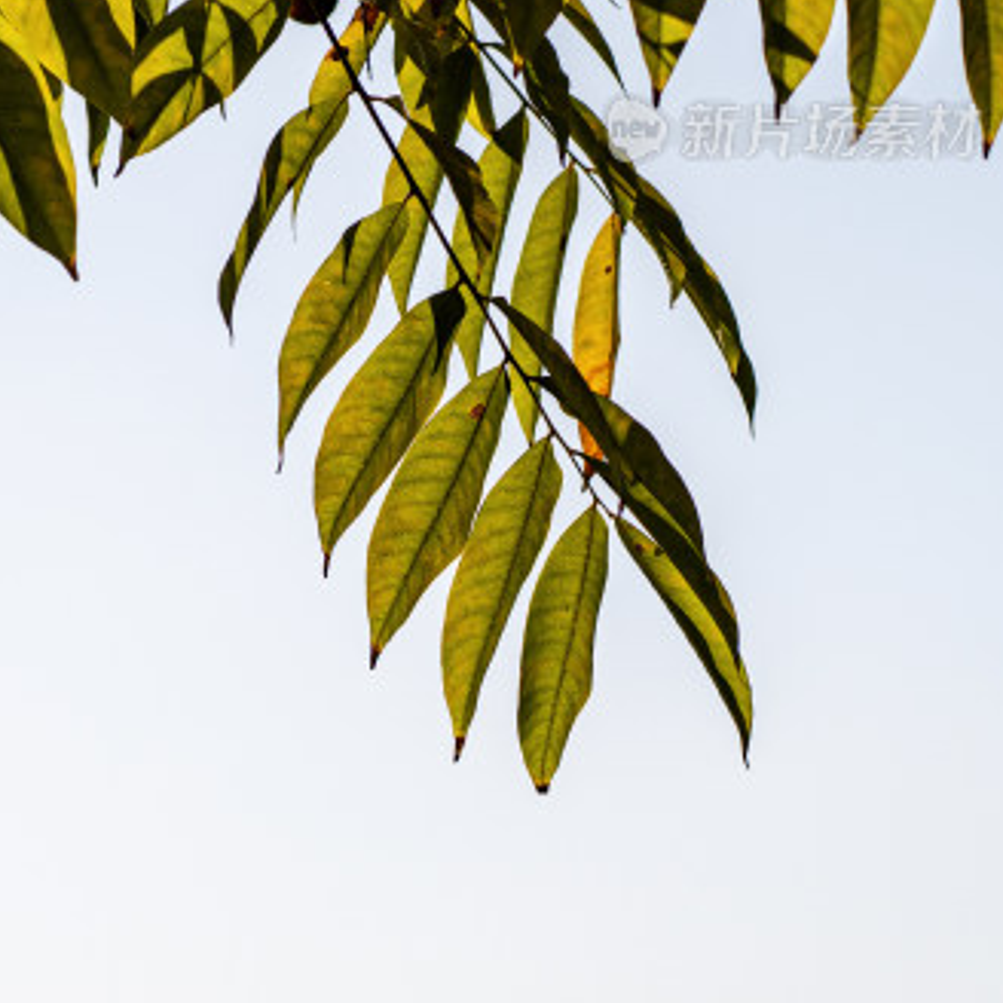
- the backlit leaf at (x=496, y=576) measured length (inches): 3
